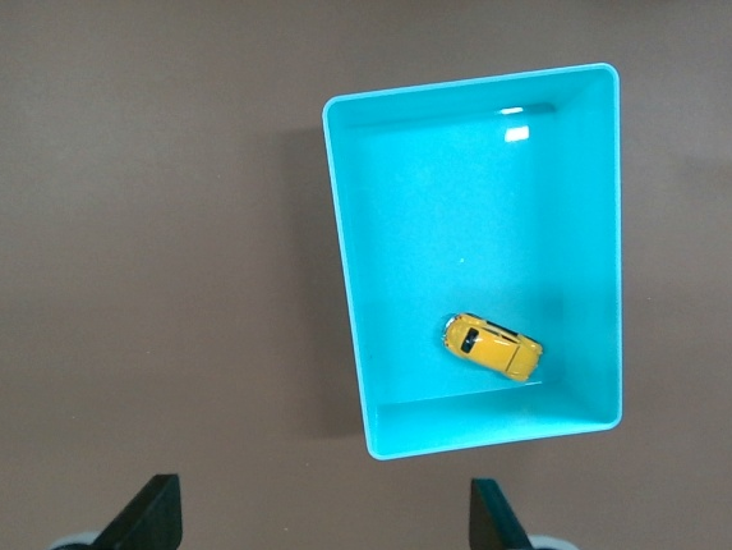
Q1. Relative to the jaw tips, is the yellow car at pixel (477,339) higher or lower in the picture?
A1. The yellow car at pixel (477,339) is higher in the picture.

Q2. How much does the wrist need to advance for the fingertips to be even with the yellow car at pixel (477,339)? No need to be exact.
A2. Approx. 35 cm.

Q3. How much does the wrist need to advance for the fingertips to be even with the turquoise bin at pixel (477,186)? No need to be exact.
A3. Approx. 36 cm.

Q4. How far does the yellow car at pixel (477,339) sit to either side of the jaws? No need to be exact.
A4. Best guess: 13 cm to the right.

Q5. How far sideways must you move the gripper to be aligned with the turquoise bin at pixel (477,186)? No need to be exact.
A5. 13 cm to the right to line up with the turquoise bin at pixel (477,186).

